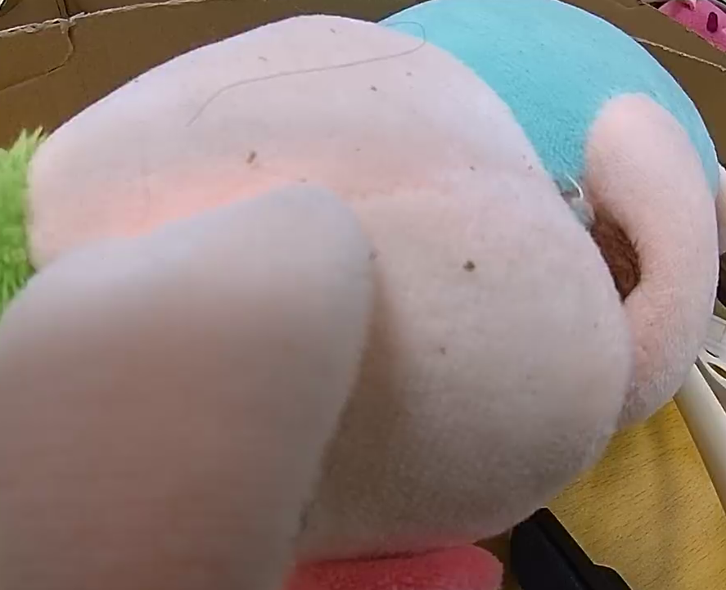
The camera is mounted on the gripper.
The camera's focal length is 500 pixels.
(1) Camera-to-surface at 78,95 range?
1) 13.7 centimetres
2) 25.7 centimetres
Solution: 1) 13.7 centimetres
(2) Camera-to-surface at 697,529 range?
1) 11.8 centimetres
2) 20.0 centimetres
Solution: 1) 11.8 centimetres
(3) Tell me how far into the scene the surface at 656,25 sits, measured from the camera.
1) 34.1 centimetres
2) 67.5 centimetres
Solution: 1) 34.1 centimetres
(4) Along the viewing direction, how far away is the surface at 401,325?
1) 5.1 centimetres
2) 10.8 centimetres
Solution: 1) 5.1 centimetres
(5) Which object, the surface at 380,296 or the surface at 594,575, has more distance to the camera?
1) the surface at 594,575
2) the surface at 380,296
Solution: 1) the surface at 594,575
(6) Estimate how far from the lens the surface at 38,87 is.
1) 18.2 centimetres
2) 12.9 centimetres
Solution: 2) 12.9 centimetres
